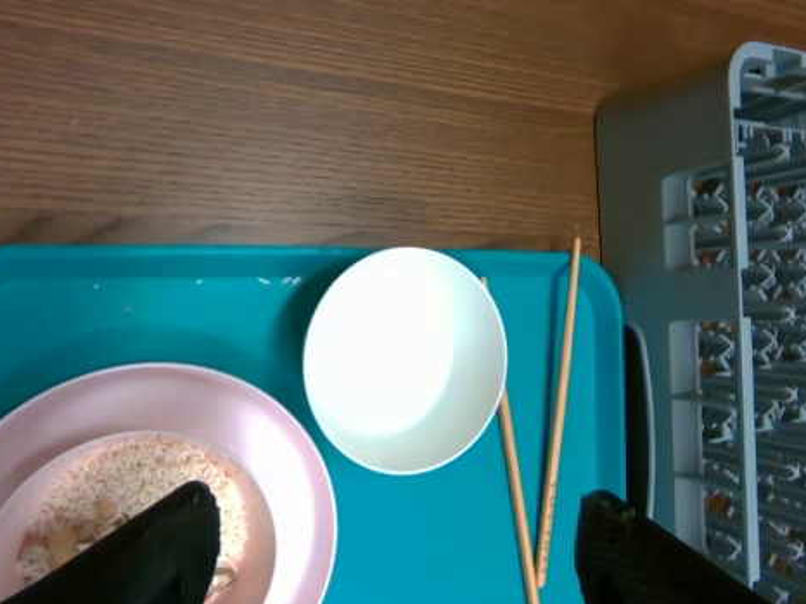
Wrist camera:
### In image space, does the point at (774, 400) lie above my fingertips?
yep

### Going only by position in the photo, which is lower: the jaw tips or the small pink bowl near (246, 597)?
the small pink bowl near (246, 597)

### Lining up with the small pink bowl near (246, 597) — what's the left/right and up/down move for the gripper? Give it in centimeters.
left 7.5, then down 17.5

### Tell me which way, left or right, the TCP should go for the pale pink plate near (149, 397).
left

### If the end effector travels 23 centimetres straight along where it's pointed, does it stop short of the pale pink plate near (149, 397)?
nope

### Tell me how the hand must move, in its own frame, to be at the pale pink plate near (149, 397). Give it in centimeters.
left 12.2, then down 8.5, then forward 15.7

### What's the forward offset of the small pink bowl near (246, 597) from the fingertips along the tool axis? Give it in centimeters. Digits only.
11.4

